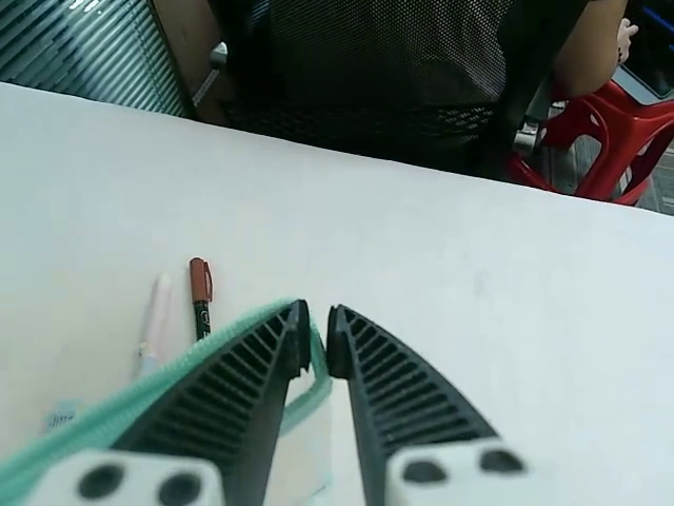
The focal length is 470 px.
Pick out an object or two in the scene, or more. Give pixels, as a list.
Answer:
- red stool (626, 129)

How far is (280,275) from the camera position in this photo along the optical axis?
1.382ft

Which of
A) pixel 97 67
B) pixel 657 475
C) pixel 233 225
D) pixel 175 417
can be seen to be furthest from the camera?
pixel 97 67

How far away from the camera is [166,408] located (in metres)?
0.09

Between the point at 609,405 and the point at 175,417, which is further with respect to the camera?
the point at 609,405

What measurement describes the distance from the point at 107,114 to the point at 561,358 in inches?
21.14

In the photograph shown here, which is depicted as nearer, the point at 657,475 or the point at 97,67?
the point at 657,475

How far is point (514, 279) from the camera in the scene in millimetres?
419

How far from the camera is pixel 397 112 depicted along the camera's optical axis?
2.080 feet

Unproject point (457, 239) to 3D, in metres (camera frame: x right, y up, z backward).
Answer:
(0.102, 0.013, -0.444)

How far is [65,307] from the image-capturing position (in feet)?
1.32

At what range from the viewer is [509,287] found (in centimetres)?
41.5

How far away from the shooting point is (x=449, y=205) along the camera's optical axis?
1.538ft

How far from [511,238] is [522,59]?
0.23 meters

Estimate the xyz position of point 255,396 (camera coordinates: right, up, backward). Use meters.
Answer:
(-0.020, -0.031, -0.103)

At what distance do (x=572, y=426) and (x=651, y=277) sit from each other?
16.6 centimetres

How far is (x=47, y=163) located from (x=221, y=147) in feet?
0.59

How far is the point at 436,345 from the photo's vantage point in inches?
15.10
